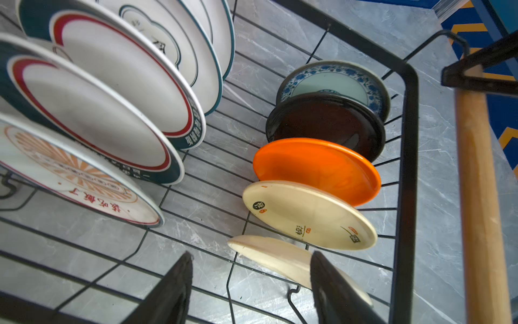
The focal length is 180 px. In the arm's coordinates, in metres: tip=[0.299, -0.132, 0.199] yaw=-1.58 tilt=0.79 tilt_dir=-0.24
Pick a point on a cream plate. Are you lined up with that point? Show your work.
Cream plate: pixel (299, 209)
Going straight down, the gripper lands at: (222, 235)
Gap right in the picture ≈ 0.080 m
Gap up in the picture ≈ 0.030 m
Picture right, in the arm's axes = (cos(yaw), sin(yaw)) = (cos(-1.58), sin(-1.58)) = (-0.009, -1.000)
Picture up, in the arm's axes = (-sin(yaw), cos(yaw)) = (1.000, -0.009)
Move = gap right * picture right + gap up * picture up = 0.080 * (-0.009, -1.000) + 0.030 * (1.000, -0.009) = (0.029, -0.080) m
New position = tip + move = (0.299, -0.132) + (0.029, -0.080) = (0.328, -0.212) m
Length of the move = sqrt(0.029^2 + (-0.080)^2) = 0.085 m
Lined up (within 0.02 m)? 0.085 >= 0.02, so no
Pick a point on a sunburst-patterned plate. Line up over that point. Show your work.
Sunburst-patterned plate: pixel (112, 198)
Going straight down, the gripper lands at: (222, 235)
Gap right in the picture ≈ -0.115 m
Gap up in the picture ≈ 0.040 m
Picture right, in the arm's axes = (cos(yaw), sin(yaw)) = (cos(-1.58), sin(-1.58)) = (-0.009, -1.000)
Picture up, in the arm's axes = (-sin(yaw), cos(yaw)) = (1.000, -0.009)
Move = gap right * picture right + gap up * picture up = -0.115 * (-0.009, -1.000) + 0.040 * (1.000, -0.009) = (0.041, 0.115) m
New position = tip + move = (0.299, -0.132) + (0.041, 0.115) = (0.340, -0.017) m
Length of the move = sqrt(0.041^2 + 0.115^2) = 0.122 m
Already lined up (within 0.02 m)? 0.122 >= 0.02, so no
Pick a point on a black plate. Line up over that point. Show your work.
Black plate: pixel (326, 110)
Going straight down, the gripper lands at: (222, 235)
Gap right in the picture ≈ 0.107 m
Gap up in the picture ≈ 0.135 m
Picture right, in the arm's axes = (cos(yaw), sin(yaw)) = (cos(-1.58), sin(-1.58)) = (-0.009, -1.000)
Picture up, in the arm's axes = (-sin(yaw), cos(yaw)) = (1.000, -0.009)
Move = gap right * picture right + gap up * picture up = 0.107 * (-0.009, -1.000) + 0.135 * (1.000, -0.009) = (0.134, -0.108) m
New position = tip + move = (0.299, -0.132) + (0.134, -0.108) = (0.433, -0.240) m
Length of the move = sqrt(0.134^2 + (-0.108)^2) = 0.172 m
Already lined up (within 0.02 m)? 0.172 >= 0.02, so no
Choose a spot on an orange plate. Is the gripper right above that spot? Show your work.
Orange plate: pixel (317, 163)
Going straight down, the gripper lands at: (222, 235)
Gap right in the picture ≈ 0.094 m
Gap up in the picture ≈ 0.077 m
Picture right, in the arm's axes = (cos(yaw), sin(yaw)) = (cos(-1.58), sin(-1.58)) = (-0.009, -1.000)
Picture up, in the arm's axes = (-sin(yaw), cos(yaw)) = (1.000, -0.009)
Move = gap right * picture right + gap up * picture up = 0.094 * (-0.009, -1.000) + 0.077 * (1.000, -0.009) = (0.076, -0.095) m
New position = tip + move = (0.299, -0.132) + (0.076, -0.095) = (0.375, -0.227) m
Length of the move = sqrt(0.076^2 + (-0.095)^2) = 0.122 m
Lined up (within 0.02 m)? 0.122 >= 0.02, so no
